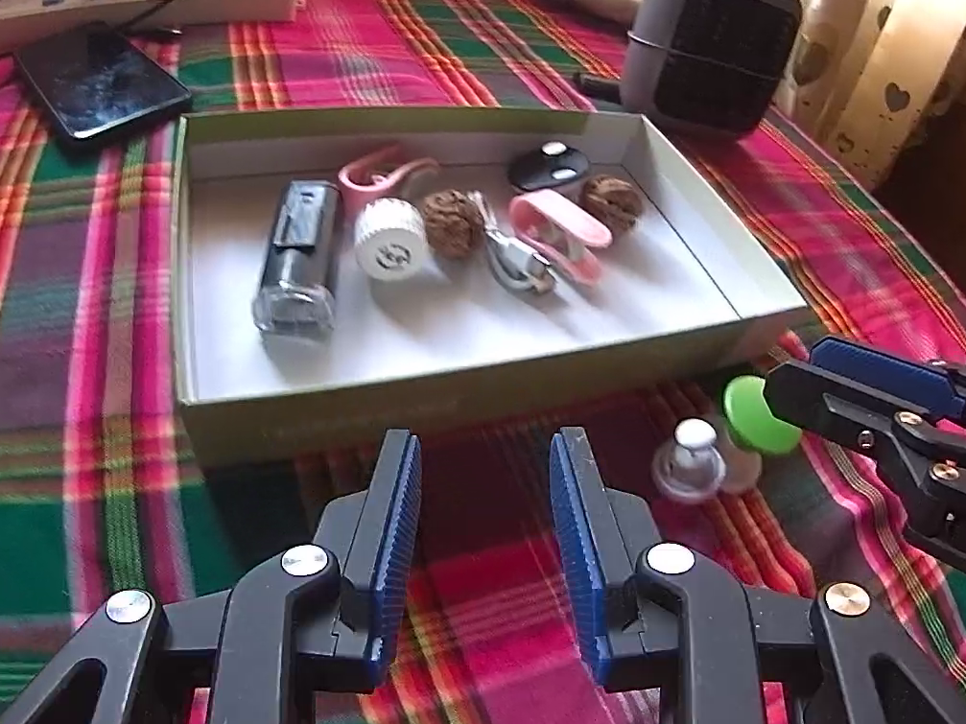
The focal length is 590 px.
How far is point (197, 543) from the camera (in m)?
0.143
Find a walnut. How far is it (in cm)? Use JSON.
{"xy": [453, 219], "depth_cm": 23.0}
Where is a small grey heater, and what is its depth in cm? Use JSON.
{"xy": [715, 44], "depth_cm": 33.7}
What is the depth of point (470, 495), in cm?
17.6
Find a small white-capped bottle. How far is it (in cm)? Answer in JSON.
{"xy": [691, 461], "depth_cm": 18.1}
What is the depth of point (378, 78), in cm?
34.1
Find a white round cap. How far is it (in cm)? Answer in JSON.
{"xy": [390, 250], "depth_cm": 21.7}
